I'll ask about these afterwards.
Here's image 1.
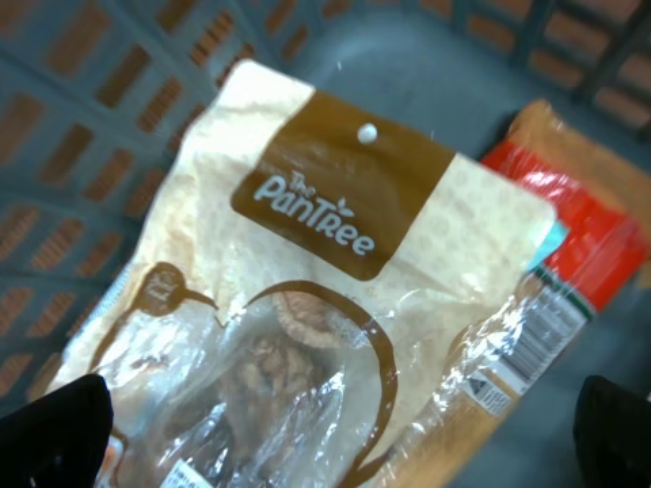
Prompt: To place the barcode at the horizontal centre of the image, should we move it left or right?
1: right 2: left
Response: 2

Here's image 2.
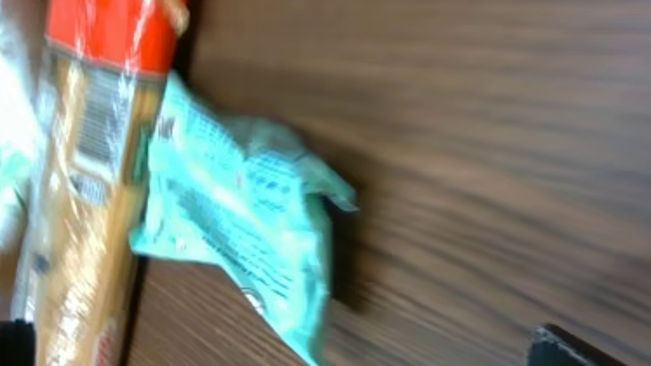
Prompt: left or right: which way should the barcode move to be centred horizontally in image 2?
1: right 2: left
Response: 1

